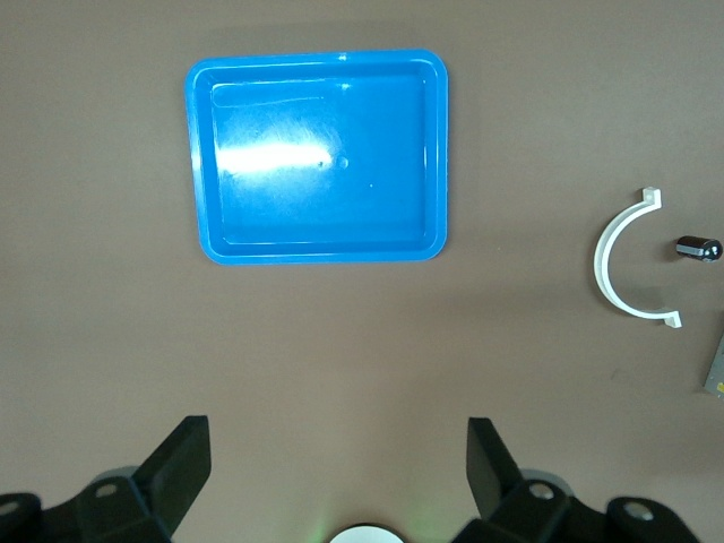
### Say the depth of pixel 587,224.
approximately 60.1 centimeters

### how far pixel 196,126 from pixel 587,224
approximately 54.0 centimeters

### Any idea how far pixel 251,351 is from pixel 691,367?
approximately 65.0 centimeters

### Which is nearer to the camera, would you say: pixel 423,403 or pixel 196,126?
pixel 196,126

